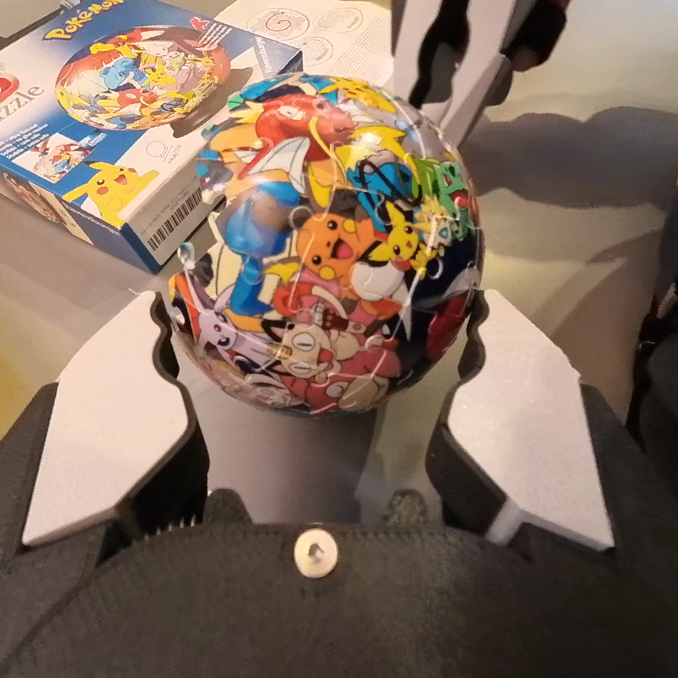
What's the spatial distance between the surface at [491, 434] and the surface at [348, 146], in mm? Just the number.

75

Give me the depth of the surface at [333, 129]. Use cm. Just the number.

8.7

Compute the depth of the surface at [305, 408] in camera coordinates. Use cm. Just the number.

11.3

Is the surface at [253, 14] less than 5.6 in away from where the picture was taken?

nope

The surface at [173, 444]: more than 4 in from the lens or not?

nope

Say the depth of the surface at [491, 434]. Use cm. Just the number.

7.3

